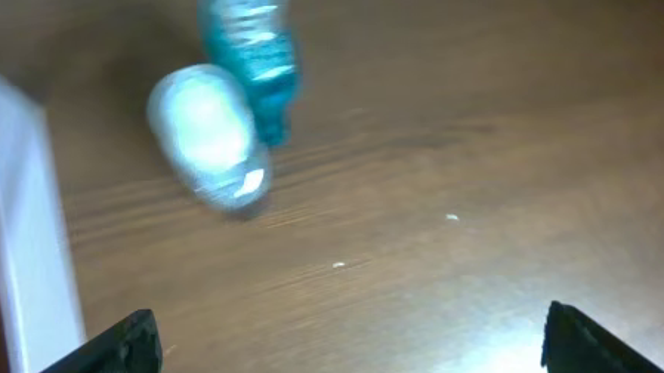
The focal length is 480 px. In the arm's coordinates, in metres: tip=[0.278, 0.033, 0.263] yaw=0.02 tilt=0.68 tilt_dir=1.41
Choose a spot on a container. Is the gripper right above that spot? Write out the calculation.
Container: pixel (21, 237)
Where the gripper would land: (282, 293)
Gap right in the picture ≈ -0.154 m
Gap up in the picture ≈ 0.032 m
Picture right, in the arm's axes = (cos(yaw), sin(yaw)) = (cos(0.02), sin(0.02)) = (1.000, 0.020)
Picture up, in the arm's axes = (-sin(yaw), cos(yaw)) = (-0.020, 1.000)
Move = gap right · picture right + gap up · picture up = -0.154 · (1.000, 0.020) + 0.032 · (-0.020, 1.000) = (-0.155, 0.029) m
New position = tip + move = (0.278, 0.033) + (-0.155, 0.029) = (0.123, 0.062) m
Distance to move = √((-0.155)² + 0.029²) = 0.158 m
Lined up (within 0.02 m)? 0.158 ≥ 0.02, so no
